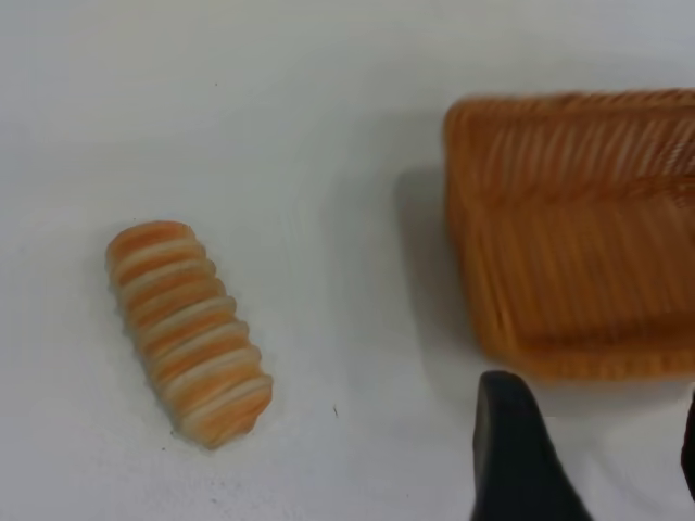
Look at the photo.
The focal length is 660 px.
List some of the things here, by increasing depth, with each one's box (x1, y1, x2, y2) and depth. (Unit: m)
- bread loaf: [108, 221, 273, 448]; 0.382 m
- brown basket: [444, 90, 695, 380]; 0.529 m

